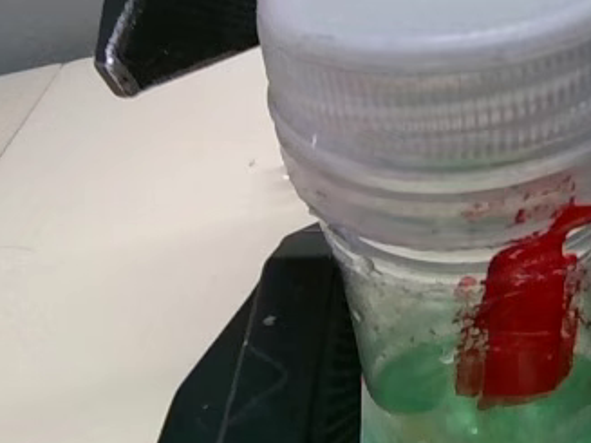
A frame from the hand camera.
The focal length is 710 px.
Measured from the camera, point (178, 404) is 7cm away.
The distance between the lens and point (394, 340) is 7cm.
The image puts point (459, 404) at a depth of 7cm.
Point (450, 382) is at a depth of 7cm.
